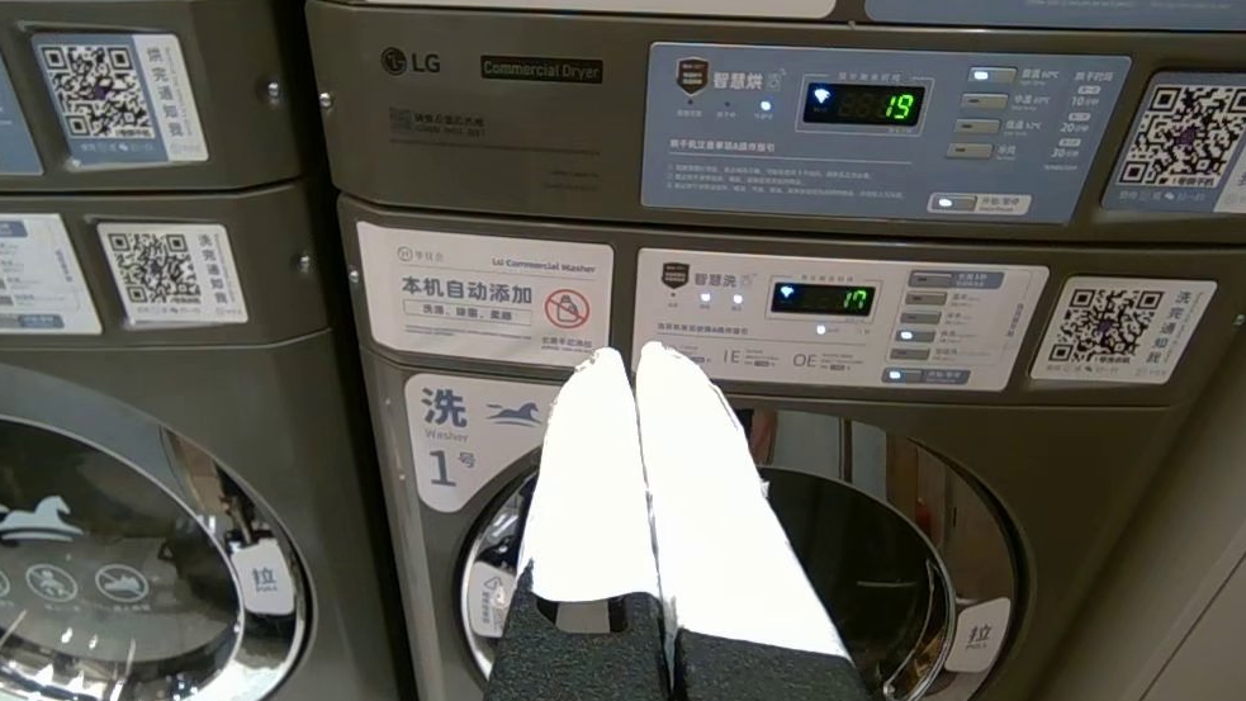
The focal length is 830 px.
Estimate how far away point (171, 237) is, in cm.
62.5
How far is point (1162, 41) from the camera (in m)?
0.466
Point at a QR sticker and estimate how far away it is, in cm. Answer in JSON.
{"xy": [1195, 118], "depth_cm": 49.7}
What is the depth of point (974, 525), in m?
0.716
